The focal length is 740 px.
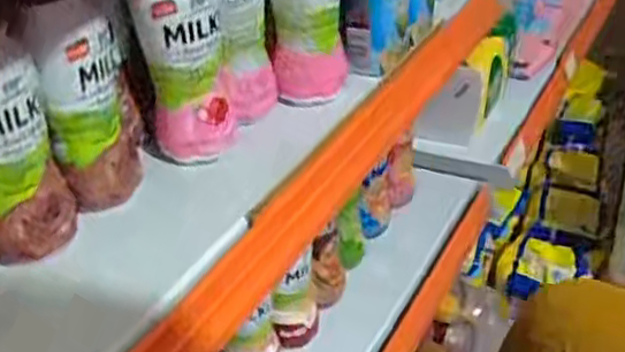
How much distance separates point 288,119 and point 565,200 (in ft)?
2.472

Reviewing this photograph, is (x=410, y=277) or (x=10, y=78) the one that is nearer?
(x=10, y=78)

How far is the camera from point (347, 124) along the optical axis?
1.486 feet

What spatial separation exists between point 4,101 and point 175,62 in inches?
4.41

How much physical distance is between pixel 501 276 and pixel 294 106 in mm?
609

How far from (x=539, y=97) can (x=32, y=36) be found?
0.851m

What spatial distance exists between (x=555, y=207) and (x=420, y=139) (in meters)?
0.312

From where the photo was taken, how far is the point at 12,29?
37.4 centimetres

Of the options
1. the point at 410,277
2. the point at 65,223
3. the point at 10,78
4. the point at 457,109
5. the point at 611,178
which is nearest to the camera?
the point at 10,78

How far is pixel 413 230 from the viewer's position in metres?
0.811

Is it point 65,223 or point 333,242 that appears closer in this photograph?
point 65,223

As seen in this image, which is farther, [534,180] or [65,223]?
[534,180]

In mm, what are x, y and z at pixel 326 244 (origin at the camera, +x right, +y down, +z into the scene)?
(13, 63, 684)

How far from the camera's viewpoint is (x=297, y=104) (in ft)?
1.738

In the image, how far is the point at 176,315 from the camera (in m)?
0.365

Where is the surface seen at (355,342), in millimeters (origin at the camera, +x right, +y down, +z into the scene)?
(44, 170, 757)

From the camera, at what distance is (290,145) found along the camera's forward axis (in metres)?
0.546

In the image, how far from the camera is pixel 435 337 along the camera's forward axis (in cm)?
87.5

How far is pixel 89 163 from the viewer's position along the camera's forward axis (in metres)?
0.417

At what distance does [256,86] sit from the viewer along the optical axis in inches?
19.70

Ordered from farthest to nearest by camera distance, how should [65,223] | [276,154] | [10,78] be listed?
[276,154] > [65,223] > [10,78]

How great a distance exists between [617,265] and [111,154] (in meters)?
0.757

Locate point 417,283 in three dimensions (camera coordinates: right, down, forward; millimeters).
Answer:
(108, 111, 764)
